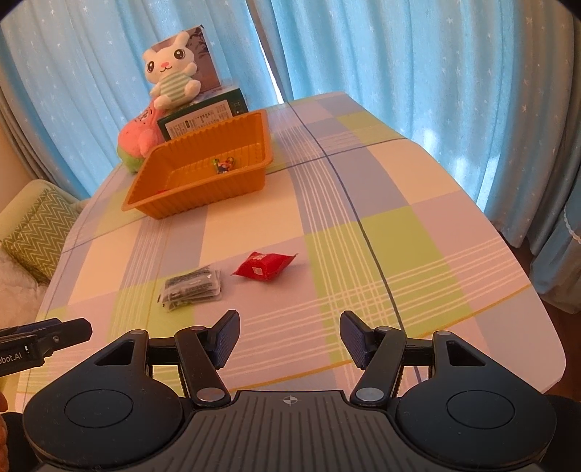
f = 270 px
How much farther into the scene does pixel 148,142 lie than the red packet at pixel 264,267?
273 millimeters
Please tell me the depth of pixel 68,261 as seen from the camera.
453 millimeters
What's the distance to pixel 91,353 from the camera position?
286 millimeters
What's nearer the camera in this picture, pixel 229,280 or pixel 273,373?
pixel 273,373
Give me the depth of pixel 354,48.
638 millimeters
